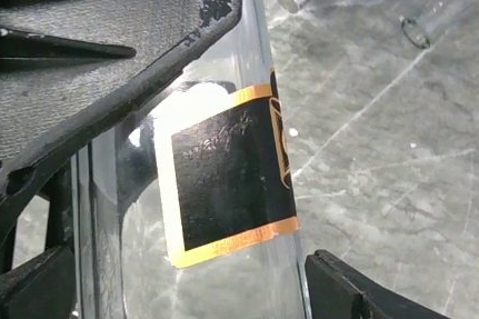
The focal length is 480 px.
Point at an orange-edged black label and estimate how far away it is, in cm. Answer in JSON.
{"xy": [223, 172], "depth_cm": 13.4}
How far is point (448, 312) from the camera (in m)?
0.380
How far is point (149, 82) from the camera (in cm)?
13.1
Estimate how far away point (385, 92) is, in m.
0.403
